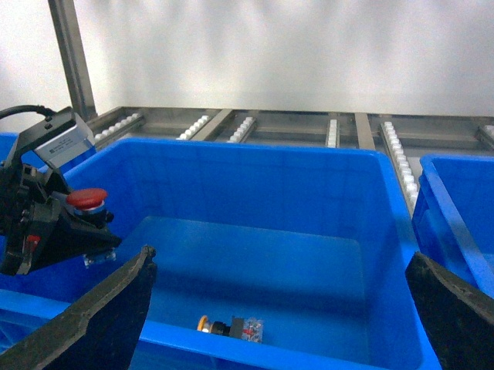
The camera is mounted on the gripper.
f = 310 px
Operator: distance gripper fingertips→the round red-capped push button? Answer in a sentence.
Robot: The round red-capped push button is 248 mm away.
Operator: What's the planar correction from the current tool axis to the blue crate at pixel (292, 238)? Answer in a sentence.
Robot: You'd move 54 mm to the right and 259 mm down.
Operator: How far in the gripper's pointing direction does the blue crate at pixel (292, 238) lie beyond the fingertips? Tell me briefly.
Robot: Looks like 335 mm.
